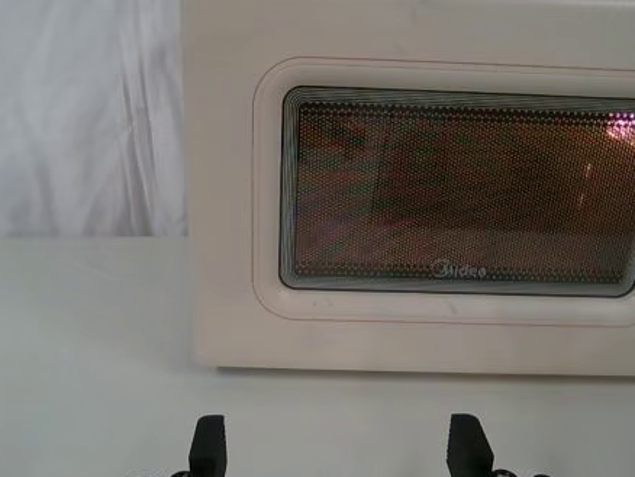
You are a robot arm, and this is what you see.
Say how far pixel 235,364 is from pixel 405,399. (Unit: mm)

Roughly 114mm.

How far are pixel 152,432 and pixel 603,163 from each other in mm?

approx 315mm

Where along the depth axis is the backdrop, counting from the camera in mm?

Roughly 609mm.

